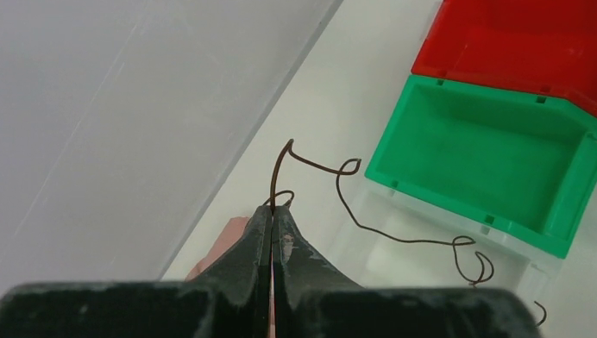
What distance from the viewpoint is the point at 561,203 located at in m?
0.33

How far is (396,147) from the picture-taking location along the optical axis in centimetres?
40.7

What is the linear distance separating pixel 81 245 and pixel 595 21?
0.67 meters

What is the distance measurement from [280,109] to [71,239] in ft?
1.18

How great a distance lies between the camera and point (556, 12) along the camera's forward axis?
0.38m

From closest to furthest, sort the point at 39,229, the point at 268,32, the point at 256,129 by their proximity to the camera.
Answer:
the point at 39,229, the point at 268,32, the point at 256,129

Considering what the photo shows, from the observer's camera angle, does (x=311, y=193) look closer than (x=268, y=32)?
Yes

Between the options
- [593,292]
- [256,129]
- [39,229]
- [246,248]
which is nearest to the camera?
[246,248]

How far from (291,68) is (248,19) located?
113mm

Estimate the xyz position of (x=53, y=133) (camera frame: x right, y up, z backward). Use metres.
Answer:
(-0.290, 0.042, -0.422)

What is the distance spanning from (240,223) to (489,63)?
0.37 m

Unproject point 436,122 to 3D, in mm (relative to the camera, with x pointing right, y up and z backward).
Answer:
(162, 55, -448)

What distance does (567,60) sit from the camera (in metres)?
0.40

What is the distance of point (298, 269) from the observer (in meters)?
0.08

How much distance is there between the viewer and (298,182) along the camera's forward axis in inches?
21.03

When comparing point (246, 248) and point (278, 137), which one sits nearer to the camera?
point (246, 248)

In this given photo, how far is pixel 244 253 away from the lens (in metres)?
0.09

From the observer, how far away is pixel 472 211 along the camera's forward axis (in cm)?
33.1

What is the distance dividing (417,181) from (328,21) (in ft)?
0.99

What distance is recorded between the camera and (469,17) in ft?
1.42

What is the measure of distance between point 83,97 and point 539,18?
0.51 meters

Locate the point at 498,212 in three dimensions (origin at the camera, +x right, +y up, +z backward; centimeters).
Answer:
(20.2, -4.4, -38.8)

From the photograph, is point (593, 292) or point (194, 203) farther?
point (194, 203)
